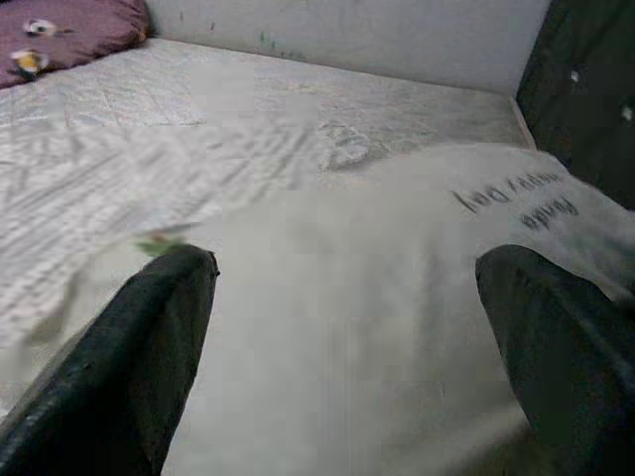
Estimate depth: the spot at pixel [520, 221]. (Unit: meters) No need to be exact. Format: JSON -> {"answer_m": 0.33}
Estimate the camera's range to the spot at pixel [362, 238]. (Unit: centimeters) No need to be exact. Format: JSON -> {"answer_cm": 29}
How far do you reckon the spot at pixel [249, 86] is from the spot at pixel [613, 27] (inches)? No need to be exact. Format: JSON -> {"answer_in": 29}
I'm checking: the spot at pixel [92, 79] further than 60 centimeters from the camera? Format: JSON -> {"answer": true}
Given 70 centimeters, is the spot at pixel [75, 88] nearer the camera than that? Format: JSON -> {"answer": false}
